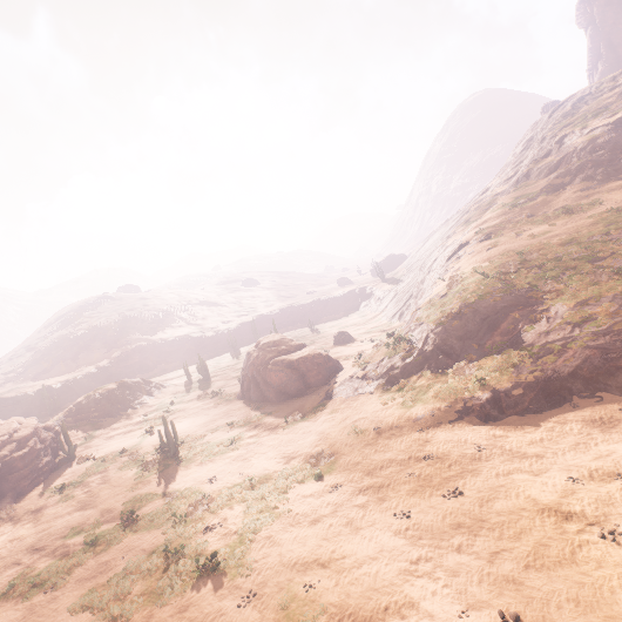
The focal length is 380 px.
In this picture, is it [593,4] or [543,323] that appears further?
[593,4]

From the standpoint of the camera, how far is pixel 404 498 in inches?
621

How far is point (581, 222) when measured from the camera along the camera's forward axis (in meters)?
30.1

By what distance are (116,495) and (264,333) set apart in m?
54.0

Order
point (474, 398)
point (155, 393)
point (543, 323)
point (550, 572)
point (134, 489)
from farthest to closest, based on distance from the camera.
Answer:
point (155, 393)
point (134, 489)
point (543, 323)
point (474, 398)
point (550, 572)

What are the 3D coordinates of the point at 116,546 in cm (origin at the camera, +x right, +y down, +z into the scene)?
(-924, 1115, 1866)

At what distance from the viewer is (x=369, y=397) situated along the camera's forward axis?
25310mm

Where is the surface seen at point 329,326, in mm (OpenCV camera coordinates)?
(3177, 2651, 65921)

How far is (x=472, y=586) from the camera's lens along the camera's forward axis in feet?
36.9

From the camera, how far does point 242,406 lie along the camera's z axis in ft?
113

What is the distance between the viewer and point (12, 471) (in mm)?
29308

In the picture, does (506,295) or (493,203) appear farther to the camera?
(493,203)

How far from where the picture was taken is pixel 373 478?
17.7 metres

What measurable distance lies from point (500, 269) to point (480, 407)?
40.2ft

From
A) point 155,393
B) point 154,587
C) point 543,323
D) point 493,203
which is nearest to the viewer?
point 154,587

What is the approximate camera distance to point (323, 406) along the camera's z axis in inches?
1080

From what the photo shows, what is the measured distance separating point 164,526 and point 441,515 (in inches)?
521

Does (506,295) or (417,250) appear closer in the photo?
(506,295)

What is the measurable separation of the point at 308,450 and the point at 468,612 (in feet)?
40.8

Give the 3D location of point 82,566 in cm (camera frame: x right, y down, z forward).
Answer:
(-1039, 1156, 1790)

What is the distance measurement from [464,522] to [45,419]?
63.1 metres

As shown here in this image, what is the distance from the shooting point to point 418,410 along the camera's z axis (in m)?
21.3

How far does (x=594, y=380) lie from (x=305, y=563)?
15670mm
